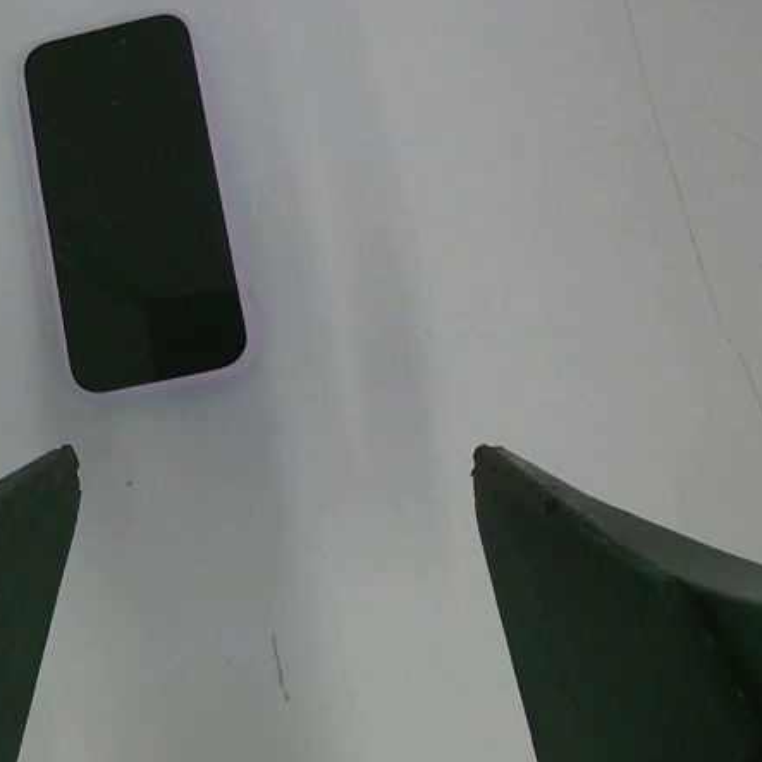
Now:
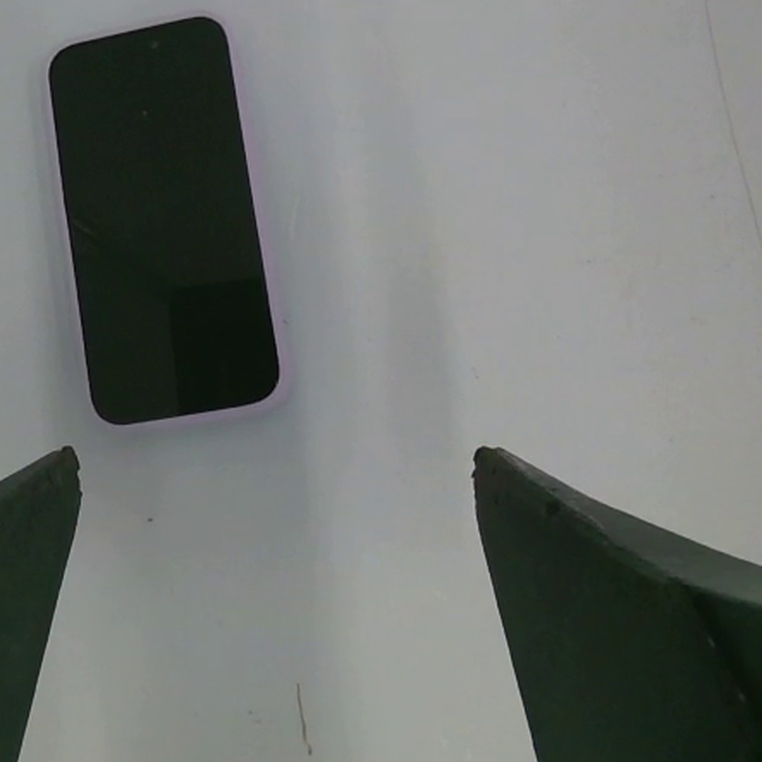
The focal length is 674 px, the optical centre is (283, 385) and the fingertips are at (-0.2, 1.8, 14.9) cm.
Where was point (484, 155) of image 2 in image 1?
[433, 139]
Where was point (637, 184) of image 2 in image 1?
[574, 162]
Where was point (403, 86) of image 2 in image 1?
[356, 77]
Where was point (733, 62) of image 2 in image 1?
[651, 47]
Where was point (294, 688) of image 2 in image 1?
[270, 638]
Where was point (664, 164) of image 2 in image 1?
[597, 142]
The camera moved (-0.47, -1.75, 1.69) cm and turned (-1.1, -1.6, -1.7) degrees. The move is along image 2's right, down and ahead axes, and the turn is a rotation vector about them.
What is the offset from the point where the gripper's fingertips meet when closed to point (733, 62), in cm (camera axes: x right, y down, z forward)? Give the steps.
Match in image 1: (651, 47)
Lens distortion: small
Without the rotation = (651, 47) rotated by (1.1, 1.6, 1.7) degrees = (690, 37)
Disparity in x = 690 - 733 = -43 px
Pixels from centre = 690 - 283 = 407 px
Depth = (focal length * move right - pixels from centre * move ahead) / disparity = (674 * (-0.47) - 407 * 1.69) / (-43) = (-316.78 - 687.83) / (-43) = -1004.61 / (-43) = 23.4 cm
Right of the camera ~ 15.9 cm
Down from the camera ~ -11.3 cm
Offset = (right, down, depth) - fingertips = (15.9, -11.3, 23.4) - (-0.2, 1.8, 14.9) = (16.1, -13.1, 8.5) cm
Between the fingers? no
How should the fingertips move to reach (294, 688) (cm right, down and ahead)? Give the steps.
Match in image 1: (270, 638)
Lens distortion: small
Without the rotation = (270, 638) rotated by (1.1, 1.6, 1.7) degrees = (282, 623)
Disparity in y = 623 - 688 = -65 px
Pixels from centre = 623 - 385 = 238 px
Depth = (focal length * move down - pixels from centre * move ahead) / disparity = (674 * (-1.75) - 238 * 1.69) / (-65) = (-1179.5 - 402.22) / (-65) = -1581.72 / (-65) = 24.3 cm
Right of the camera = (x - centre x) * depth / focal length = (294 - 283) * 24.3 / 674 = 0.4 cm
Down from the camera = (y - centre y) * depth / focal length = (688 - 385) * 24.3 / 674 = 10.9 cm
Offset = (right, down, depth) - fingertips = (0.4, 10.9, 24.3) - (-0.2, 1.8, 14.9) = (0.6, 9.1, 9.4) cm
Between the fingers? no
